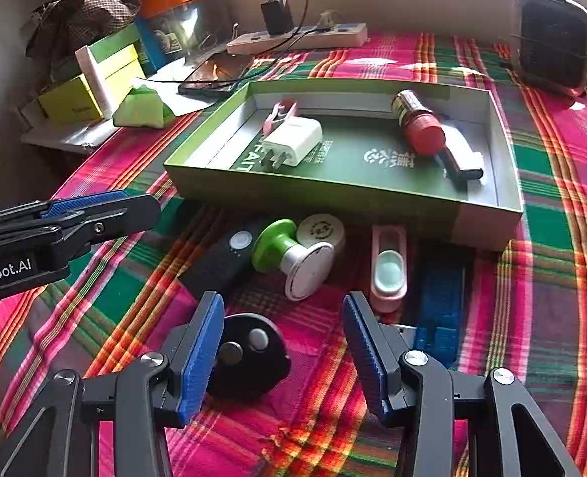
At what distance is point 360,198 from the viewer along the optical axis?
0.166m

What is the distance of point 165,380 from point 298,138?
19.8 cm

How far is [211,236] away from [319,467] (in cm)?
16.0

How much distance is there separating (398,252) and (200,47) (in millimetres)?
666

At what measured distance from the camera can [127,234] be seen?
13.8cm

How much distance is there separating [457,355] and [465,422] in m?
0.034

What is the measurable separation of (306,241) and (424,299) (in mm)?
69

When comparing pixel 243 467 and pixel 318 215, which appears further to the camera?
pixel 318 215

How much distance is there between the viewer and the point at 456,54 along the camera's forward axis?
1.174 ft

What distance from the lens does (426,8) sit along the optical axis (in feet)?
1.362

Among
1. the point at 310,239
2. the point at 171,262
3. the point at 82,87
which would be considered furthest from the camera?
the point at 82,87

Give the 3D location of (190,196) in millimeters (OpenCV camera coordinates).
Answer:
(-81, -33, 231)

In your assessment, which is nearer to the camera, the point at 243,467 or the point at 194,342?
the point at 194,342

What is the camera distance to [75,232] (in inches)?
4.09

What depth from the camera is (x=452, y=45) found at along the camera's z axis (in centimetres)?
38.3

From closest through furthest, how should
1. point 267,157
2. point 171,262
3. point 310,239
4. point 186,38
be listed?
point 310,239 → point 171,262 → point 267,157 → point 186,38

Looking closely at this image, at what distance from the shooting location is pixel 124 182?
0.286 meters

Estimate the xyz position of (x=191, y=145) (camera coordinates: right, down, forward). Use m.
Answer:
(-0.084, -0.076, 0.236)

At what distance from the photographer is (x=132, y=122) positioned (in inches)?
13.48

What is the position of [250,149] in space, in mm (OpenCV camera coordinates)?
(-38, -79, 264)

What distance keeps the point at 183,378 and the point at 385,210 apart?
0.134m

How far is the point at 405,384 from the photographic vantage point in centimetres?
7.4
